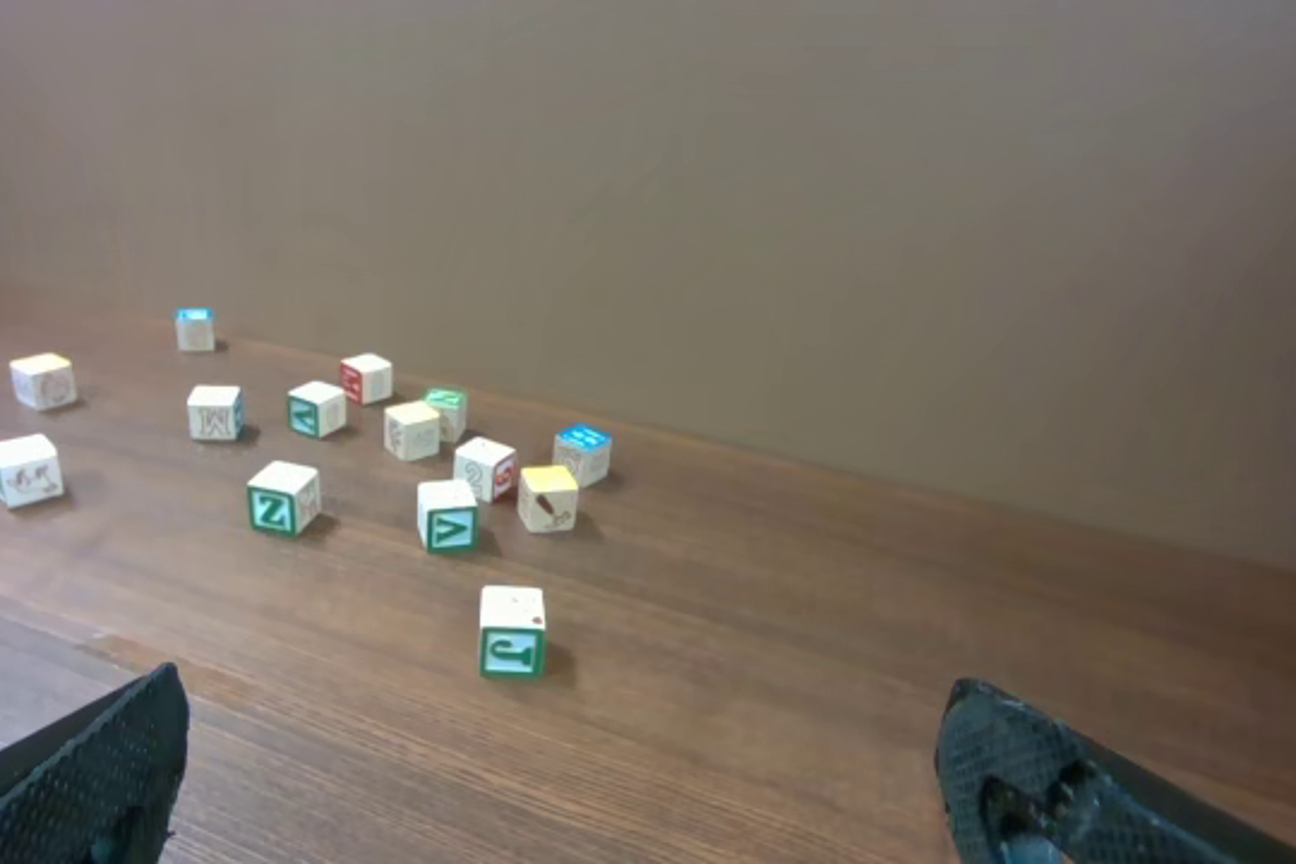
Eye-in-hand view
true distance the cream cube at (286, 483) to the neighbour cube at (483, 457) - 5 inches
